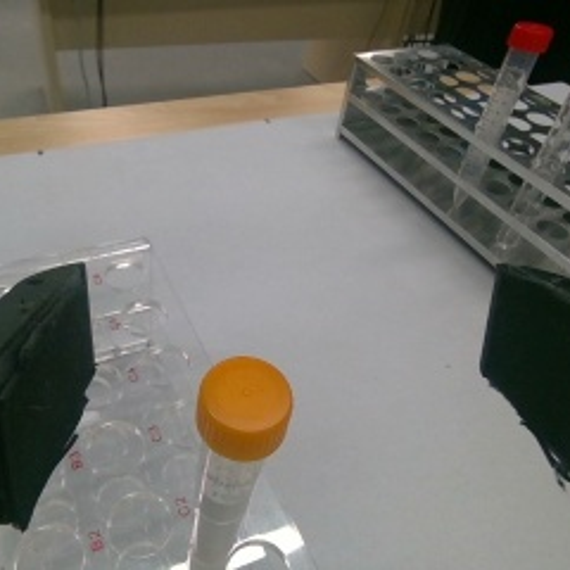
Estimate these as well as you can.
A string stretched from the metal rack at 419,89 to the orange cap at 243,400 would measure 13 in.
